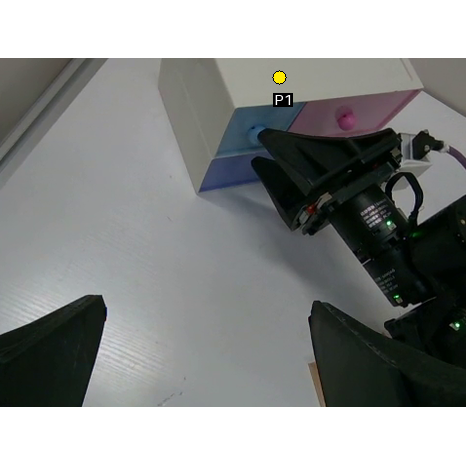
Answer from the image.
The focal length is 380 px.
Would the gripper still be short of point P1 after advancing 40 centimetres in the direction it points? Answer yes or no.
no
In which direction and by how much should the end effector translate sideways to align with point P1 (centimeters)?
right by 5.8 centimetres
